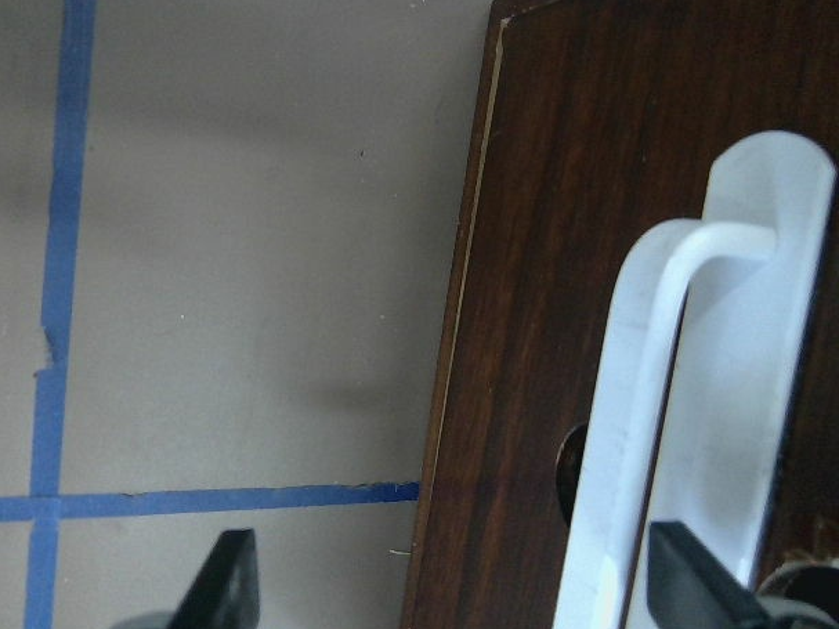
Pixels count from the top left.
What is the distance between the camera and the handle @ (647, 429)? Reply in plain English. The depth is 12.9 cm.
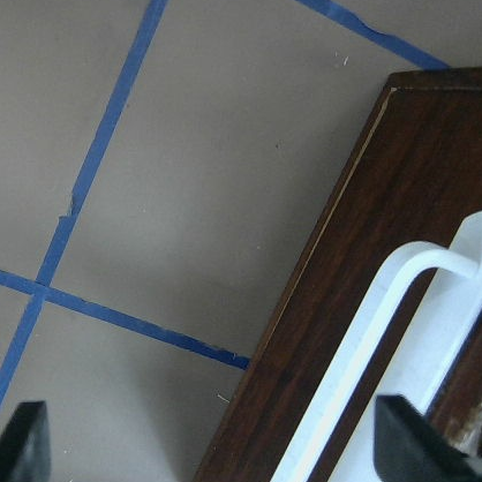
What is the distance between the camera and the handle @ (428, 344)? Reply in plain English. The depth is 21.6 cm.
